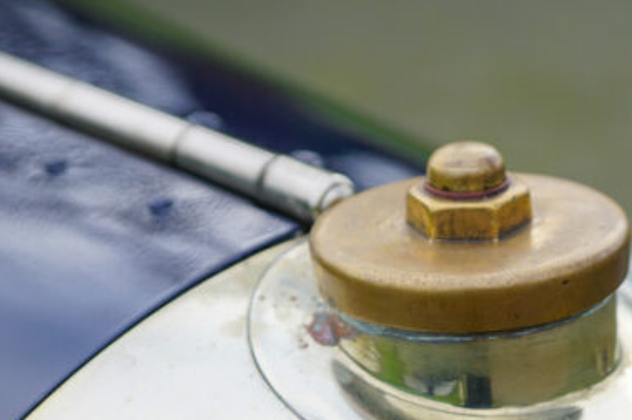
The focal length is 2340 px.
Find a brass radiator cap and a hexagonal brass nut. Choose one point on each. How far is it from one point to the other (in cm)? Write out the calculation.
Brass radiator cap: at (471, 249), depth ≈ 56.3 cm
Hexagonal brass nut: at (468, 211), depth ≈ 56.2 cm
Offset across the image ≈ 0.9 cm
Depth offset = 56.3 - 56.2 = 0.1 cm
Straight-line distance = √(offset across the image² + depth offset²) = √(0.9² + 0.1²) = 0.9 cm
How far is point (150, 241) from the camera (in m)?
0.614
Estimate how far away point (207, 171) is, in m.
0.643
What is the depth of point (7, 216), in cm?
62.0
